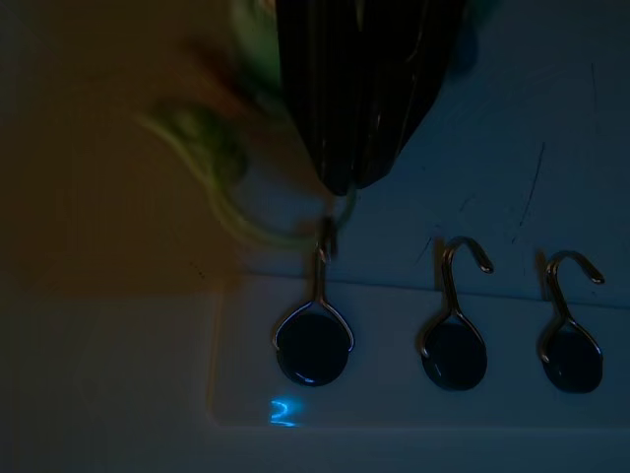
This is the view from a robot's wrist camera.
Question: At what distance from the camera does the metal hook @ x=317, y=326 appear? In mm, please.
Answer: 112

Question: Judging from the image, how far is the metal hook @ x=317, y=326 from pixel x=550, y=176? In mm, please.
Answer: 121

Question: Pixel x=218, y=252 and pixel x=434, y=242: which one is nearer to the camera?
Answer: pixel x=218, y=252

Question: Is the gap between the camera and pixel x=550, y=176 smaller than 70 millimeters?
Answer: No

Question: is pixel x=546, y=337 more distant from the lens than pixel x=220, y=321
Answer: Yes

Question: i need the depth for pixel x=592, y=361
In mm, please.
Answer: 131

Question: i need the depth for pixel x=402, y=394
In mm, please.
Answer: 118

